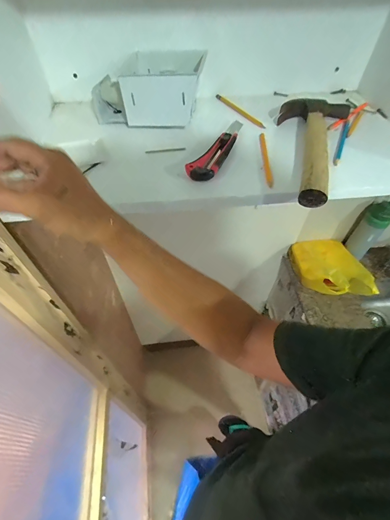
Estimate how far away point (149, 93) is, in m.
0.479
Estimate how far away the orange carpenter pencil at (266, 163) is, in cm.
46.3
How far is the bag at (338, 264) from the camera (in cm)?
99.6
